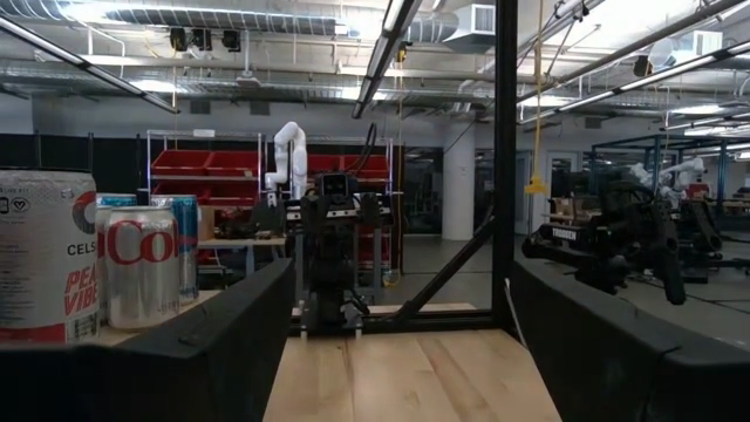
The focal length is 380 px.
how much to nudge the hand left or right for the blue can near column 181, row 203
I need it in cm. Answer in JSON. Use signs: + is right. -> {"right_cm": -25.0}
